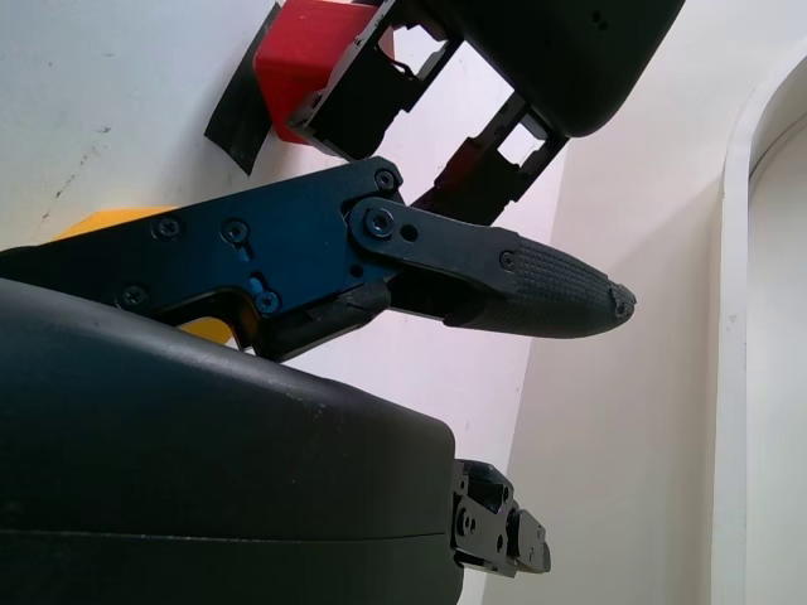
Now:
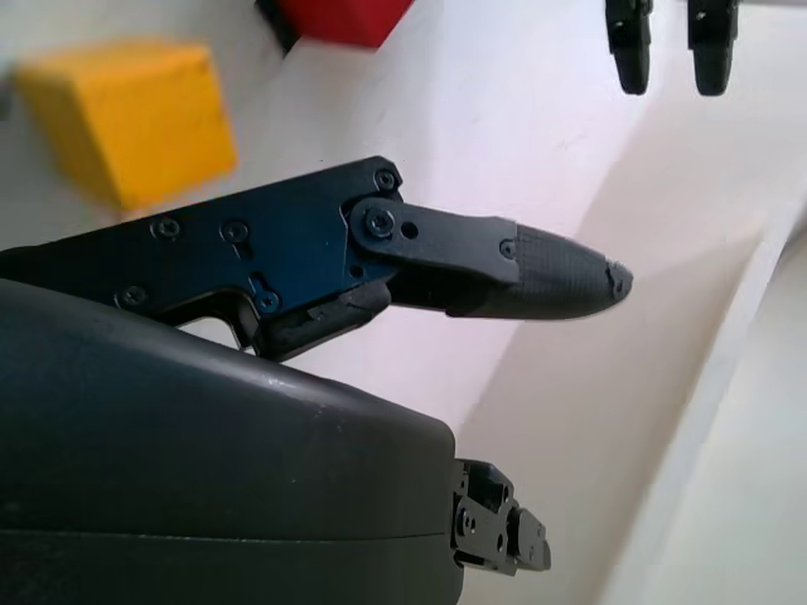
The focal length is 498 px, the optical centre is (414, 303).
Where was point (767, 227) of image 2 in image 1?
[725, 173]
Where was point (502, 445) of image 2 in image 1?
[550, 466]
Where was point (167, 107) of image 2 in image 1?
hidden
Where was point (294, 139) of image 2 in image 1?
hidden
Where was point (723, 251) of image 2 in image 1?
[690, 207]
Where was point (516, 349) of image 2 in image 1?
[530, 365]
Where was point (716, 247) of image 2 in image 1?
[683, 205]
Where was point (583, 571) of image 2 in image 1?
[676, 568]
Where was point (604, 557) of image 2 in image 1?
[692, 546]
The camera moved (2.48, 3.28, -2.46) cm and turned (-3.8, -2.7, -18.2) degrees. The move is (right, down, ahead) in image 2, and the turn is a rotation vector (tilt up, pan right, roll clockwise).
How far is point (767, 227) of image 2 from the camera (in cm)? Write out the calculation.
Same point in image 1: (725, 173)
Lens distortion: small
With the camera's turn undone = (725, 173) rotated by (3.8, 2.7, 18.2) degrees = (795, 246)
Disparity in x = 795 - 767 = 28 px
Pixels from centre = 795 - 414 = 381 px
Depth = (focal length × move right - pixels from centre × move ahead) / disparity = (498 × 2.48 - 381 × (-2.46)) / 28 = (1235.04 - (-937.26)) / 28 = 2172.3 / 28 = 77.6 cm
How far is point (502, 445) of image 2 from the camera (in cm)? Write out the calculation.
Same point in image 1: (550, 466)
Lens distortion: small
With the camera's turn undone = (550, 466) rotated by (3.8, 2.7, 18.2) degrees = (520, 470)
Disparity in y = 470 - 445 = 25 px
Pixels from centre = 470 - 303 = 167 px
Depth = (focal length × move down - pixels from centre × move ahead) / disparity = (498 × 3.28 - 167 × (-2.46)) / 25 = (1633.44 - (-410.82)) / 25 = 2044.26 / 25 = 81.8 cm
